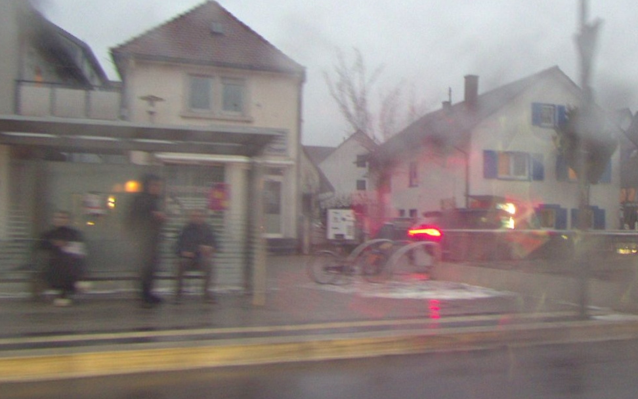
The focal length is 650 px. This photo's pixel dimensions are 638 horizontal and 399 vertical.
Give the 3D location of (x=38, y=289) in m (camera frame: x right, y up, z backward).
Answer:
(-3.82, -1.21, -9.71)

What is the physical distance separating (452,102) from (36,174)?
91.6ft

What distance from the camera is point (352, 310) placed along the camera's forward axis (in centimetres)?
800

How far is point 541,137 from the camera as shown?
1086 inches

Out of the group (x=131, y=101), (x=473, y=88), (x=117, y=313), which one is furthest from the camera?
(x=473, y=88)

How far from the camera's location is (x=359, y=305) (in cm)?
847

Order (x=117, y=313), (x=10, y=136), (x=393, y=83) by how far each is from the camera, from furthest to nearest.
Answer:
(x=393, y=83) → (x=10, y=136) → (x=117, y=313)

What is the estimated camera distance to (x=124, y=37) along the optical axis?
22.2 meters

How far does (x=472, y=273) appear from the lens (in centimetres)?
1203

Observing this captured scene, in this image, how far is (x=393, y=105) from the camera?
14889 millimetres

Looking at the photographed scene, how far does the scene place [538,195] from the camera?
2748cm

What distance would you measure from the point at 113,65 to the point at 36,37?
12.9 feet

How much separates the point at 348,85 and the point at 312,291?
24.3 feet

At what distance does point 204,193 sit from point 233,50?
44.4 feet

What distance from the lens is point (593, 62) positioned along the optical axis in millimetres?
7737

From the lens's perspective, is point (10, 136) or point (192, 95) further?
point (192, 95)

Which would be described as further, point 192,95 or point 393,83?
point 192,95

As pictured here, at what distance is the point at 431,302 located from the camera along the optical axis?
8.66m

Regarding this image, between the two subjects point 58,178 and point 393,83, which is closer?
point 58,178

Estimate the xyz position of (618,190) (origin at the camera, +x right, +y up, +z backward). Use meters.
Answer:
(13.71, 0.41, -27.91)

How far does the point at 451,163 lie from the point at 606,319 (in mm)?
21119

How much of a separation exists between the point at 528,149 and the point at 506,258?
1732 centimetres

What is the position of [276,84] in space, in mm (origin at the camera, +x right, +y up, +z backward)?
(-1424, 3948, -23578)
